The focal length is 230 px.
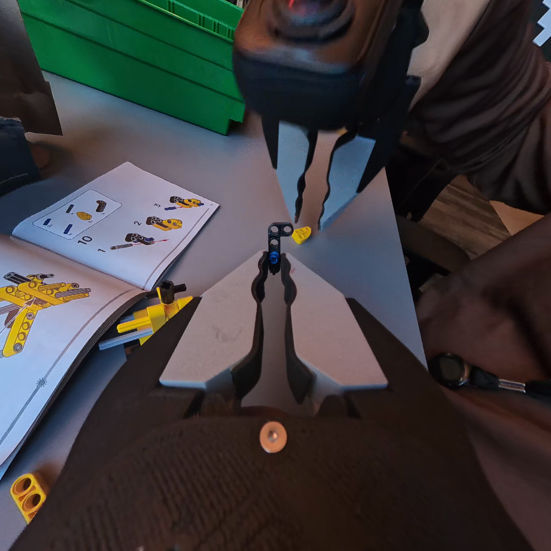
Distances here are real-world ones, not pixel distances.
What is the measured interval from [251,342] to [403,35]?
0.15 meters

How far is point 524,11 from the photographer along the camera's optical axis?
161 millimetres

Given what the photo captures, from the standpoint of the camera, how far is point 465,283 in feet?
0.91

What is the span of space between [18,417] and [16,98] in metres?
0.23

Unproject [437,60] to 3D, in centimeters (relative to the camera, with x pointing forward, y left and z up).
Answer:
(14.9, -10.4, 13.8)

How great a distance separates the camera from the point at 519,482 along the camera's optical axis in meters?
0.15

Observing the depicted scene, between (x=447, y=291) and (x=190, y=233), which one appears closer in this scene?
(x=190, y=233)

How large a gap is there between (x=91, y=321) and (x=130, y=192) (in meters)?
0.14

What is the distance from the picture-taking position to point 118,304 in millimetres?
137

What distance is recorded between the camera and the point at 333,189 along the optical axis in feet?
0.61

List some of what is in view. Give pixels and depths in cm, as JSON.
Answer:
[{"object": "grey bench", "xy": [178, 155], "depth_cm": 27.3}, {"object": "blue pin", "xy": [273, 258], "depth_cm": 14.0}, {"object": "yellow sub-assembly", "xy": [152, 319], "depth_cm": 12.7}, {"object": "black L-shaped beam", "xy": [277, 235], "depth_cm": 14.0}, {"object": "green bin", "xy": [134, 59], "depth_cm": 26.4}, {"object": "open instruction booklet", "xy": [119, 214], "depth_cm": 19.7}]

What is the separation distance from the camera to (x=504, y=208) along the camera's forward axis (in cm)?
254.9

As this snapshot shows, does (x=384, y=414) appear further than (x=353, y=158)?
No

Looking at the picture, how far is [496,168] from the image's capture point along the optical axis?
0.28 metres

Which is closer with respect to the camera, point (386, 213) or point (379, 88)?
point (379, 88)

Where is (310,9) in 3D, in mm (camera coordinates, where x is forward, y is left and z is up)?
(61, -9, 71)

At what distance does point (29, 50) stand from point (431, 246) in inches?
21.04

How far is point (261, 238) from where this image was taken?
23.9 centimetres
